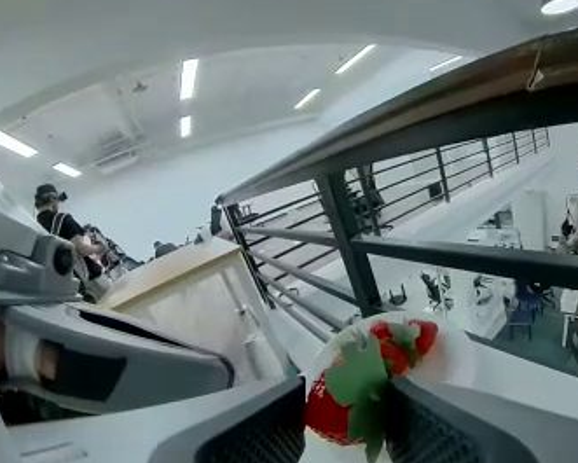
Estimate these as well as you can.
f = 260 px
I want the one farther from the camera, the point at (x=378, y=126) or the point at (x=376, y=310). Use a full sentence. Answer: In terms of distance to the camera, between the point at (x=378, y=126) and the point at (x=376, y=310) the larger belongs to the point at (x=376, y=310).
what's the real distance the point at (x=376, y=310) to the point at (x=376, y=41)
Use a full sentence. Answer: The real-world distance between the point at (x=376, y=310) and the point at (x=376, y=41) is approximately 2.96 m.
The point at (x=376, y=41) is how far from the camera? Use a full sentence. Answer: The point at (x=376, y=41) sits 2.41 m from the camera.
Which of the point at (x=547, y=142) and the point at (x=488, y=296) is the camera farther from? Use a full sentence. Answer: In terms of distance to the camera, between the point at (x=547, y=142) and the point at (x=488, y=296) the larger belongs to the point at (x=547, y=142).
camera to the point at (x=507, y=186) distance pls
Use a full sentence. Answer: Seen from the camera, the point at (x=507, y=186) lies at a depth of 3.28 m.
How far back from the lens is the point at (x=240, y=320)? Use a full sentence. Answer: Looking through the camera, the point at (x=240, y=320) is about 2.30 m away.
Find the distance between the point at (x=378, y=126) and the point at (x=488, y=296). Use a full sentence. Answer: The straight-line distance between the point at (x=378, y=126) and the point at (x=488, y=296) is 4.47 m.
